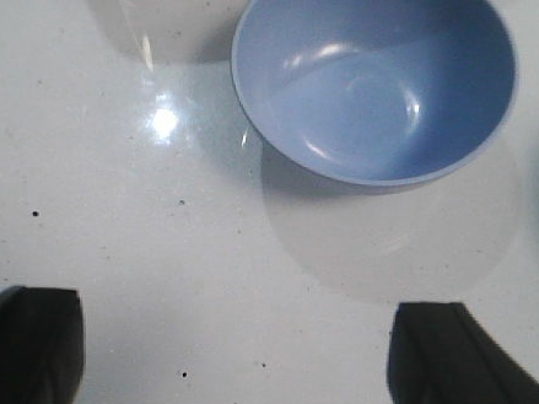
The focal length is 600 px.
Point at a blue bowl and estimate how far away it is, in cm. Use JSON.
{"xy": [375, 63], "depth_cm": 34.0}
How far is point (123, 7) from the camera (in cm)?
36.9
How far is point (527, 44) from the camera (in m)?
0.346
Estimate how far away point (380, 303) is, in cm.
29.4
